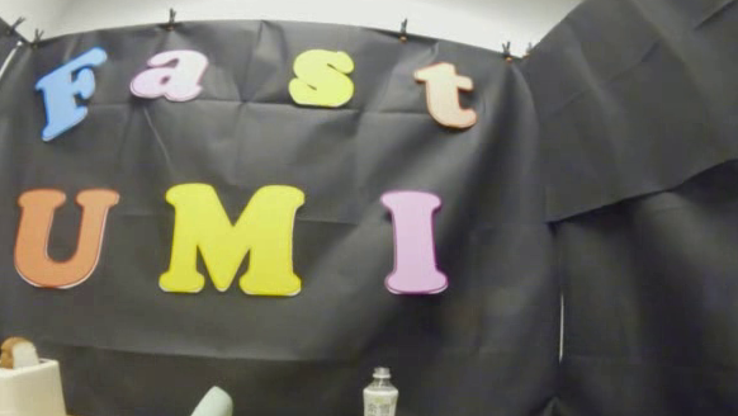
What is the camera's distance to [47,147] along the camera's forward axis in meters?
0.904

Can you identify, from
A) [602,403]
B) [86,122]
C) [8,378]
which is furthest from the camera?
[86,122]

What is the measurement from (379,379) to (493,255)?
0.592 meters

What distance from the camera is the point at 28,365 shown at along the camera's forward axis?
20.08 inches

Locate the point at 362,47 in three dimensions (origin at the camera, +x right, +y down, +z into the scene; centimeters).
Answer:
(-1.6, -62.0, 126.4)

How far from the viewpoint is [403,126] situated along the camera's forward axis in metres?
1.188

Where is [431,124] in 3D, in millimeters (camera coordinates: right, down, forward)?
(188, -293, 1210)

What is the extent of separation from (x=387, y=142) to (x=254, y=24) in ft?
2.177

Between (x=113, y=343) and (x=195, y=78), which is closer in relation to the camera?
(x=113, y=343)

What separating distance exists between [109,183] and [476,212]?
100.4 cm

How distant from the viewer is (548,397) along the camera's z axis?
94.2 cm

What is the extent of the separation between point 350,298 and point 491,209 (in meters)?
0.497

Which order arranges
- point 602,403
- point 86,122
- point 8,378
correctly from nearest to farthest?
point 8,378, point 602,403, point 86,122

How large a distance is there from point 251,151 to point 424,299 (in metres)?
0.636

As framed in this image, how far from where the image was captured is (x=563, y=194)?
1086 mm

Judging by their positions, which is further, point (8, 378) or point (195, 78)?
point (195, 78)

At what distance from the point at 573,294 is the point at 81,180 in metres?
1.376

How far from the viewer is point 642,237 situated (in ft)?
2.531

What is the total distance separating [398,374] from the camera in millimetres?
932

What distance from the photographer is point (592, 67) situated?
97.8 centimetres

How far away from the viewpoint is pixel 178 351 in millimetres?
832

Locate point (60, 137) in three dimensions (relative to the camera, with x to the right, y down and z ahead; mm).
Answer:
(-878, -293, 924)

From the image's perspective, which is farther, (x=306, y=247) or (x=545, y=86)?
(x=545, y=86)
